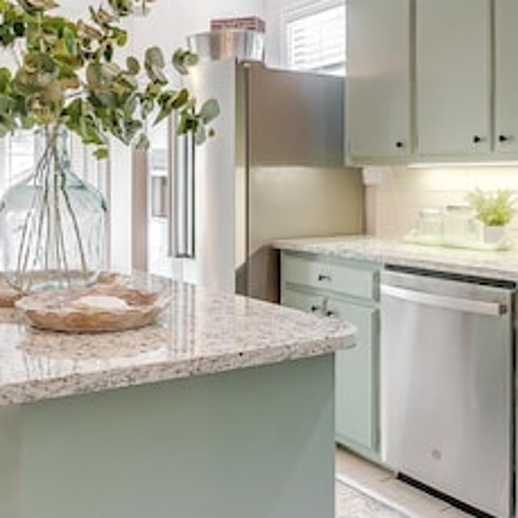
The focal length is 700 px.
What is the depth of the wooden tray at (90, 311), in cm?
131.0
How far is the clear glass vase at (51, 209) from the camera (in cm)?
154.9
